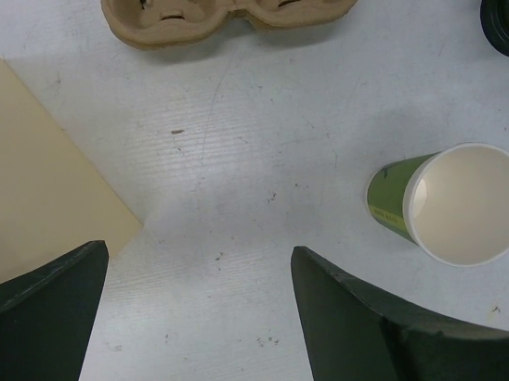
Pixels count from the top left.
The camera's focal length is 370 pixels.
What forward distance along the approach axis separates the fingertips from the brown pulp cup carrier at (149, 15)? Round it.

Close to 0.26m.

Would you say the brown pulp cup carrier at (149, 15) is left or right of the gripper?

Looks like left.

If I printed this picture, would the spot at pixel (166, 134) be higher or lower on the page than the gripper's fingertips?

In the picture, the spot at pixel (166, 134) appears higher than the gripper's fingertips.

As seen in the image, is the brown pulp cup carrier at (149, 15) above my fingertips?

Yes.

